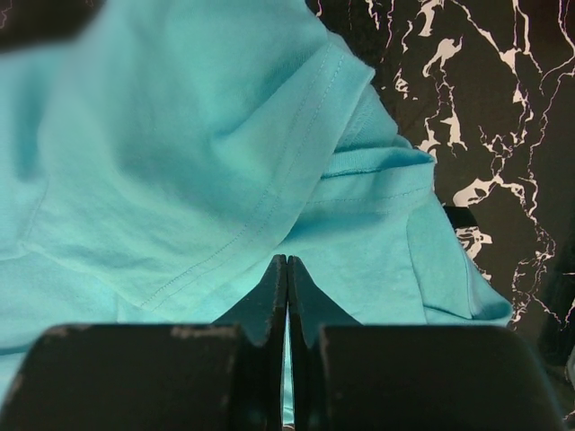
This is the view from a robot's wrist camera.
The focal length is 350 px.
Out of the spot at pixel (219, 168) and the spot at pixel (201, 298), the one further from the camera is the spot at pixel (201, 298).
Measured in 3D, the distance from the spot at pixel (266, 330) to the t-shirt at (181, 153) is 0.107 m.
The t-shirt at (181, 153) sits 0.155 m from the camera.
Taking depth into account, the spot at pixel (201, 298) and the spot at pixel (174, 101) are 0.099 m apart.
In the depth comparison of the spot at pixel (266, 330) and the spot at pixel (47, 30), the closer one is the spot at pixel (266, 330).
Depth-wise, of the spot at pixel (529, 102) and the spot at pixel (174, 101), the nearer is the spot at pixel (174, 101).
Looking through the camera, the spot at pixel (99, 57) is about 0.129 m away.
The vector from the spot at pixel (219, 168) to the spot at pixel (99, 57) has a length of 0.061 m.
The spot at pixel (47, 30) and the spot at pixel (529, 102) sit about 0.234 m from each other.
